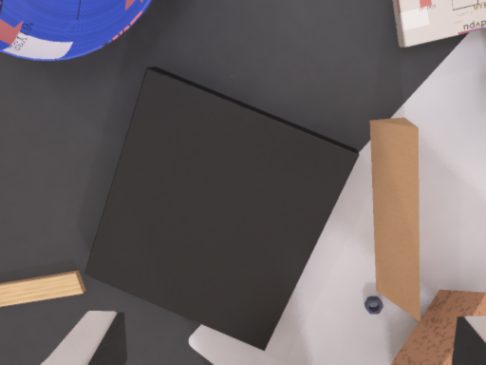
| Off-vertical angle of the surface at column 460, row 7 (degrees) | 90 |
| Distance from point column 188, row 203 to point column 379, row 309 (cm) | 17.8 |
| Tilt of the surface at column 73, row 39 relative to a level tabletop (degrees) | 53 |
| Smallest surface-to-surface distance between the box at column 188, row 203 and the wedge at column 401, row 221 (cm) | 1.0 |
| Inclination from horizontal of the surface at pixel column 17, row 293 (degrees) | 0 |
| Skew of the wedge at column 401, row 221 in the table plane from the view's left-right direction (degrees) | 84 |
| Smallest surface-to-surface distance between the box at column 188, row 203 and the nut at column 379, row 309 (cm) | 6.1 |
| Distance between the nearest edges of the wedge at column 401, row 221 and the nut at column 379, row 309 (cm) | 0.5 |
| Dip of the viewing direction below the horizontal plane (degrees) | 72 |
